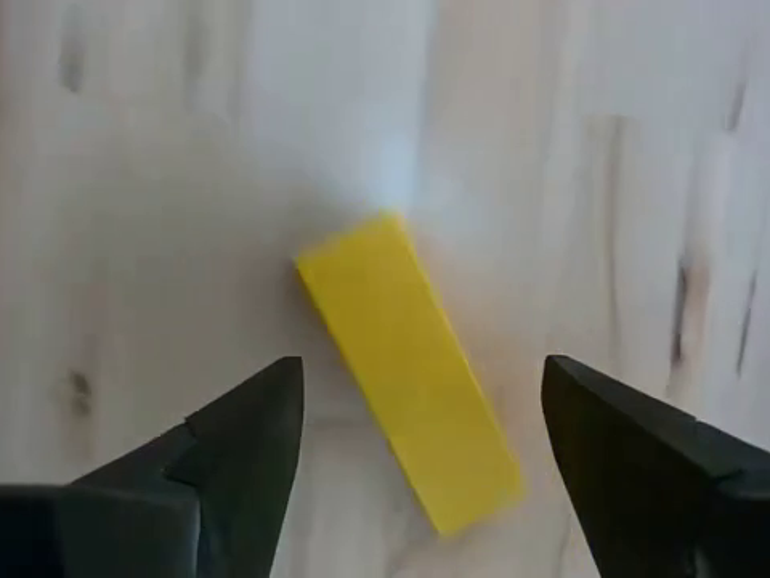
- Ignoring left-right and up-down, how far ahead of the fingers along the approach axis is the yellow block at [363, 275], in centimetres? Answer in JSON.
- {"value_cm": 1.0}
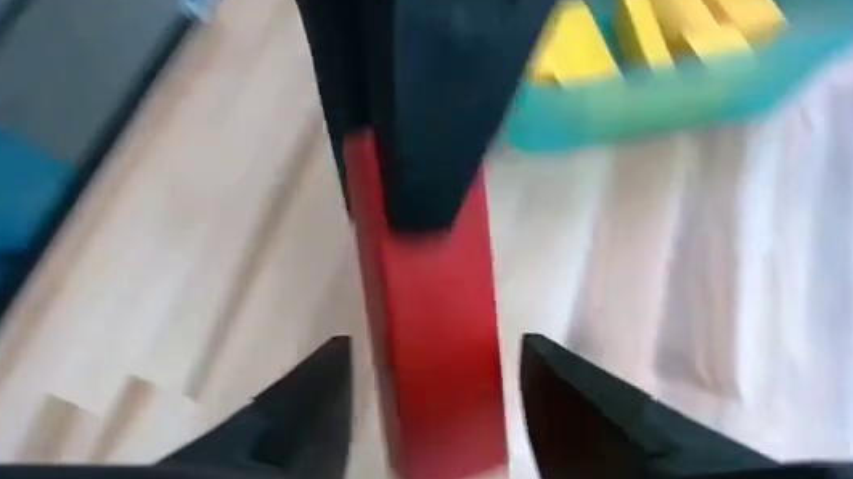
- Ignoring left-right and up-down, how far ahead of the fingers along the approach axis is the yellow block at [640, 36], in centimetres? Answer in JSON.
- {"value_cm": 25.3}
